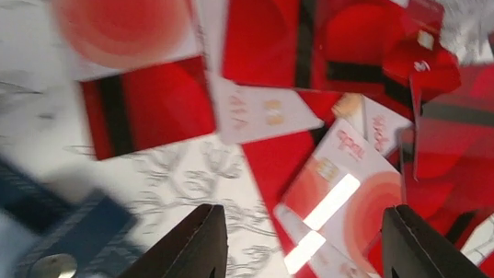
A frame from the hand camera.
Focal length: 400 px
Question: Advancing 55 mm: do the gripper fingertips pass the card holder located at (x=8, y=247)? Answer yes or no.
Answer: yes

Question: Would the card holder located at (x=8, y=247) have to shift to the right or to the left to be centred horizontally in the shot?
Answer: right

